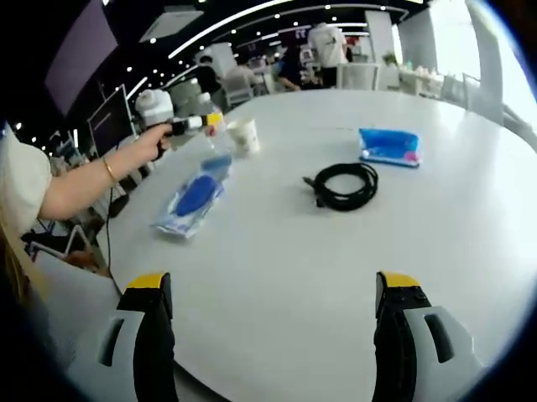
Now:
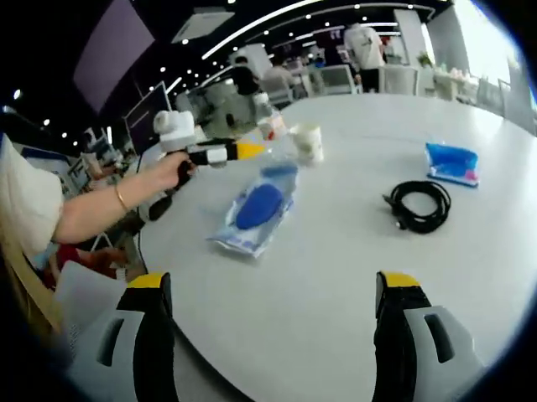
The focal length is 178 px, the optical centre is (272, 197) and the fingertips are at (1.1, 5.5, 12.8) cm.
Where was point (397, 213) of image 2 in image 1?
[317, 192]
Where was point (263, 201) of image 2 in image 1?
[199, 190]
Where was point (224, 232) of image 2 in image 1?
[165, 218]
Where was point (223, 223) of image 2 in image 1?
[166, 211]
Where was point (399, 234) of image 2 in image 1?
[318, 213]
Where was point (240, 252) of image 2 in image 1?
[174, 234]
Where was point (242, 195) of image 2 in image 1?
[183, 187]
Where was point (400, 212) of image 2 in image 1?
[320, 191]
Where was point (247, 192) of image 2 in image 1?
[189, 183]
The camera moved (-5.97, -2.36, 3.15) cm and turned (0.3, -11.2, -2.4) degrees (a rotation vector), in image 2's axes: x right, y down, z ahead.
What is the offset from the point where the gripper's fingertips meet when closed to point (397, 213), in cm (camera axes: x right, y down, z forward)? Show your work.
Match in image 1: (317, 192)
Lens distortion: too large to triangulate
Depth by eye ≈ 20.4 cm
Right of the camera ≈ 17.5 cm
Down from the camera ≈ 2.2 cm
Offset = (right, down, depth) − fingertips = (17.5, 2.2, 20.4) − (1.1, 5.5, 12.8) = (16.4, -3.3, 7.6) cm
Would closing now pinch that exact spot? no
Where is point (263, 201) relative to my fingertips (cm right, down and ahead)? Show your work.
Match in image 1: (199, 190)
Lens distortion: too large to triangulate
Depth by eye ≈ 32.6 cm
Right of the camera = (x − centre x) × depth ÷ focal length = (263 − 272) × 32.6 ÷ 178 = -1.6 cm
Down from the camera = (y − centre y) × depth ÷ focal length = (201 − 197) × 32.6 ÷ 178 = 0.7 cm
Offset = (right, down, depth) − fingertips = (-1.6, 0.7, 32.6) − (1.1, 5.5, 12.8) = (-2.7, -4.8, 19.8) cm
Would closing now pinch that exact spot? no
